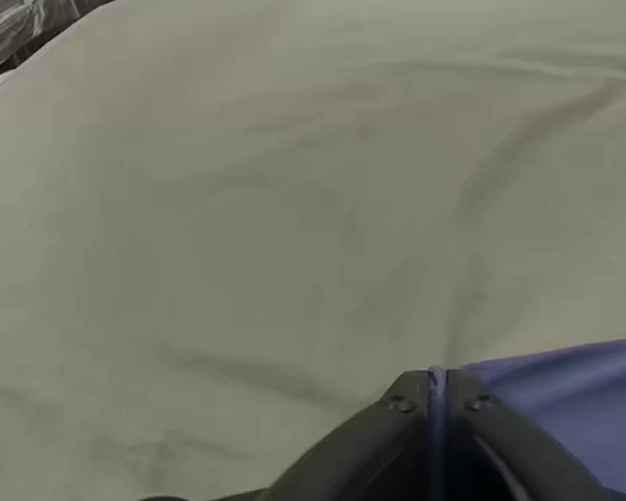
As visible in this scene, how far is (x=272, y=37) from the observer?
0.323m

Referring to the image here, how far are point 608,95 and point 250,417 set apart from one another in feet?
0.867

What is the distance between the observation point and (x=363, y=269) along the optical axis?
14.4 centimetres

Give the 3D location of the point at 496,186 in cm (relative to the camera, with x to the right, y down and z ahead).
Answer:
(8.0, -2.8, 15.4)

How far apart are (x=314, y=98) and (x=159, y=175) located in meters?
0.105

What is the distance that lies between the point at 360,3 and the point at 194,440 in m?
0.404

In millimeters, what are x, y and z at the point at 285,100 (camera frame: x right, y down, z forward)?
(-21, -94, 237)

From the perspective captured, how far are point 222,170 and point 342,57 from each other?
13.6cm

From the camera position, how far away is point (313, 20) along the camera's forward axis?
33.5cm

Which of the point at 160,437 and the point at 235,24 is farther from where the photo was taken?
the point at 235,24

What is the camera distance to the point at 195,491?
109 millimetres

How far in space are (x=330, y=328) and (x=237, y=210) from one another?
0.078 m

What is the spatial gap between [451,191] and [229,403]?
122mm

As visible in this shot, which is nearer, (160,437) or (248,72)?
(160,437)

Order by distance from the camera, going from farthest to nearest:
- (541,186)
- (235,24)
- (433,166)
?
(235,24), (433,166), (541,186)

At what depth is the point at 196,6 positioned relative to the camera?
0.489 meters

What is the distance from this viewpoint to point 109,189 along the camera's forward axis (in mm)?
221

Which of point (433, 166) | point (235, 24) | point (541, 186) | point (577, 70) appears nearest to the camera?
point (541, 186)

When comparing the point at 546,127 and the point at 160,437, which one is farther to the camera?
the point at 546,127

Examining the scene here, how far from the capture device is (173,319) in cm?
15.1

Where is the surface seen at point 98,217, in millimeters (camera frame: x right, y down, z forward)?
(-125, -15, 206)

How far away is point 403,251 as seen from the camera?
0.145 meters

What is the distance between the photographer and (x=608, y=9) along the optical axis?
28.1cm
